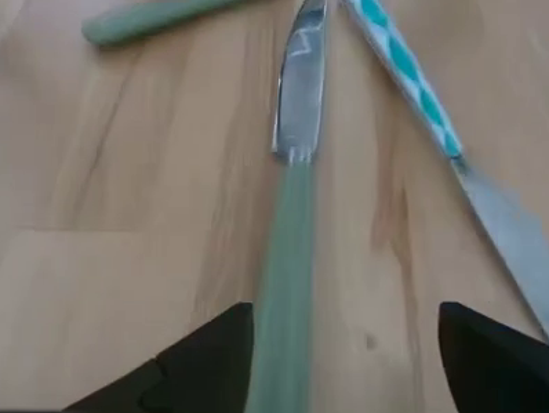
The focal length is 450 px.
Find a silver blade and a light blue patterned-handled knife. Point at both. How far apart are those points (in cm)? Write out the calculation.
Silver blade: at (301, 82), depth ~ 19.1 cm
Light blue patterned-handled knife: at (512, 227), depth ~ 15.4 cm
Offset across the image ~ 9.6 cm
Depth offset = 19.1 - 15.4 = 3.7 cm
Distance = sqrt(offset across the image**2 + depth offset**2) = sqrt(9.6**2 + 3.7**2) = 10.3 cm
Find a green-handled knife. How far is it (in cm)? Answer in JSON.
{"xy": [276, 412], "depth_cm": 12.1}
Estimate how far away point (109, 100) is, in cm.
19.2
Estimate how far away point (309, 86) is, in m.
0.189
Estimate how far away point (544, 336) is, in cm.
13.7
